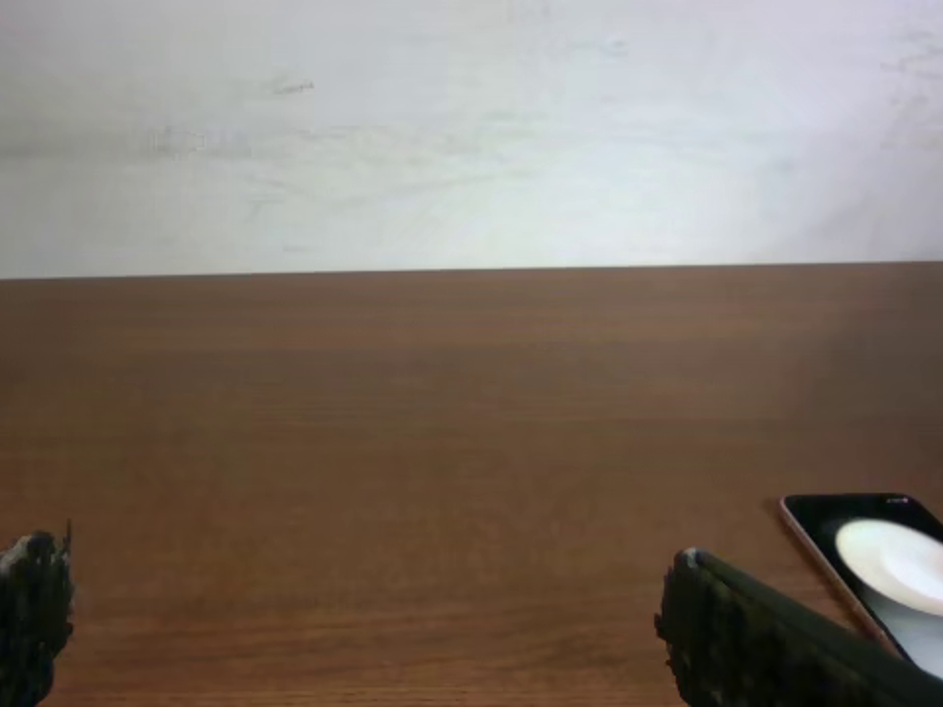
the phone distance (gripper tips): 327 millimetres.
